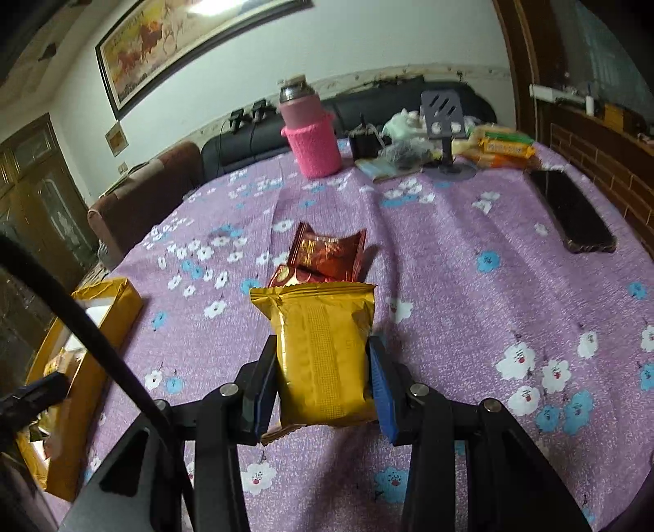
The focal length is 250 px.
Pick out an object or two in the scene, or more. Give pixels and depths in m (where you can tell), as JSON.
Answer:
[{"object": "black phone", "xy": [572, 213]}, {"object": "gold snack packet", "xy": [323, 352], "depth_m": 0.101}, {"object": "pink-sleeved flask", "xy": [311, 135], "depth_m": 0.348}, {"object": "dark stand", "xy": [446, 123], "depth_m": 0.270}, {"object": "gold box", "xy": [106, 303]}, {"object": "red snack packet", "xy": [327, 258], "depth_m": 0.197}]

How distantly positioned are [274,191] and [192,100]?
1661 millimetres

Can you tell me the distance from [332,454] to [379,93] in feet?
4.891

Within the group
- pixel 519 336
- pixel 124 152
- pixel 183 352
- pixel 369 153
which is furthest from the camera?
pixel 124 152

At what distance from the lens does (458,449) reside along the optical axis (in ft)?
0.309

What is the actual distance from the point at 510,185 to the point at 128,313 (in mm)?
512

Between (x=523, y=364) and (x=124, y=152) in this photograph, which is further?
(x=124, y=152)

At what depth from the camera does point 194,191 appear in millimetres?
1465

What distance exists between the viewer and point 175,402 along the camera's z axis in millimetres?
160

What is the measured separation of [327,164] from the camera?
39.0 cm

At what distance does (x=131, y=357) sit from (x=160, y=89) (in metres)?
2.093

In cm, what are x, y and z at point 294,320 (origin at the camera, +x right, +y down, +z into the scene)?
(-1.3, 1.9, 10.9)

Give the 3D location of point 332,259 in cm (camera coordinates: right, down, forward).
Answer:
(0.7, -1.4, 19.6)

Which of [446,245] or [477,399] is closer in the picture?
[477,399]

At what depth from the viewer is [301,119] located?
1.097 ft

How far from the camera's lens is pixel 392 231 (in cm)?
23.6

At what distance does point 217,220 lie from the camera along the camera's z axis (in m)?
0.406

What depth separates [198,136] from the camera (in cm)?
150.3
